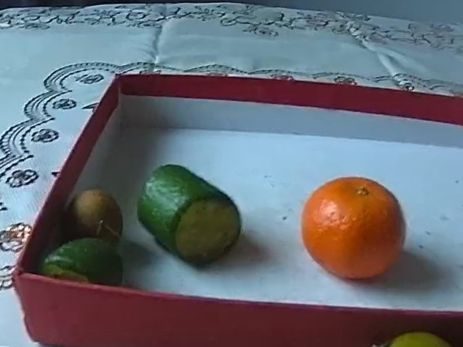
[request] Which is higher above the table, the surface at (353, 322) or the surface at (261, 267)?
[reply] The surface at (353, 322)
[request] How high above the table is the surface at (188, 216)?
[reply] 26 millimetres
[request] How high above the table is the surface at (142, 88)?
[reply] 27 millimetres
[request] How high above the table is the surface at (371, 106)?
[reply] 24 millimetres
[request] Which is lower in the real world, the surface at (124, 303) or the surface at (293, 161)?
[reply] The surface at (293, 161)
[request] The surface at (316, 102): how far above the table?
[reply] 24 millimetres
